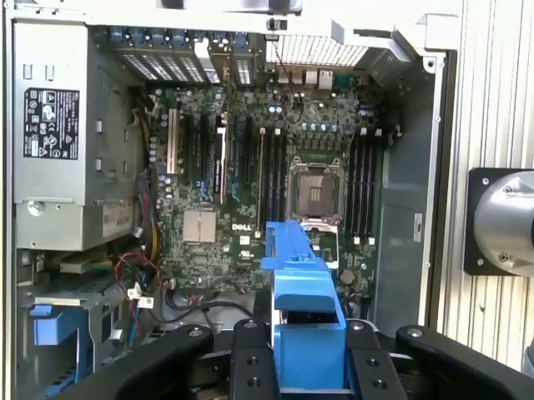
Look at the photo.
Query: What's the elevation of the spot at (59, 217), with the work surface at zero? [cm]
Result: 14.5 centimeters
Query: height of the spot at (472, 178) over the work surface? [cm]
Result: 0.0 centimeters
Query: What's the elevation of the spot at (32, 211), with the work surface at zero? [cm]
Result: 14.4 centimeters
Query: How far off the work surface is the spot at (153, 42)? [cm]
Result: 11.2 centimeters
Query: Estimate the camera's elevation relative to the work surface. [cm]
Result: 46.7 centimeters
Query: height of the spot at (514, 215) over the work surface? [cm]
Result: 6.0 centimeters
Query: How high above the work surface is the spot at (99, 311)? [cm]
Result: 12.3 centimeters
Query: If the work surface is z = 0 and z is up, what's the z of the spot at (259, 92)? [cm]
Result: 0.0 centimeters
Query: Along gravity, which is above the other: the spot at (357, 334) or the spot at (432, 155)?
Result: the spot at (357, 334)
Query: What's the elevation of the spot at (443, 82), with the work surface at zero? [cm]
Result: 15.8 centimeters
